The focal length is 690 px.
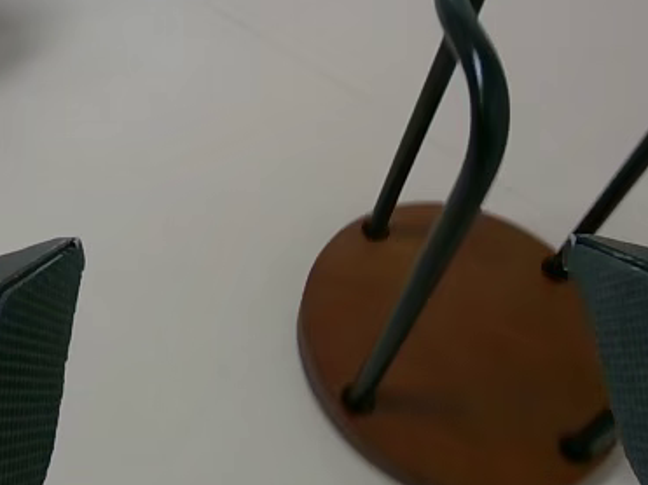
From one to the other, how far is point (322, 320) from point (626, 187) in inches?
3.89

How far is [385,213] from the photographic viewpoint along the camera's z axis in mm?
238

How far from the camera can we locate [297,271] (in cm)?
23.9

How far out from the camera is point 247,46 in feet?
1.02

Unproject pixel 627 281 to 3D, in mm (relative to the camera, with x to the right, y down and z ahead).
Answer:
(39, 5, 93)

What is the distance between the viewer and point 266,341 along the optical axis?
0.726ft

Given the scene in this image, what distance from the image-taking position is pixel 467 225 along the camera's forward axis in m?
0.14

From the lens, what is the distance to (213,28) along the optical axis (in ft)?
1.03

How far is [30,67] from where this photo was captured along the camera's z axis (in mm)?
275

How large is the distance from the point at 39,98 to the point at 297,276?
0.424 ft

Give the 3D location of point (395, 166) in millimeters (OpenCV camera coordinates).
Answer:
(22, -24, 221)

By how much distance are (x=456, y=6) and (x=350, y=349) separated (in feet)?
0.39

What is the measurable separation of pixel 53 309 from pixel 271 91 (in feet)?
0.72

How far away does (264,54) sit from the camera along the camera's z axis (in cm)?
30.8

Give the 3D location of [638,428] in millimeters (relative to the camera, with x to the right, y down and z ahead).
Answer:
(39, 23, 92)

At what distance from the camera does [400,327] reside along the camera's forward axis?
0.553 ft
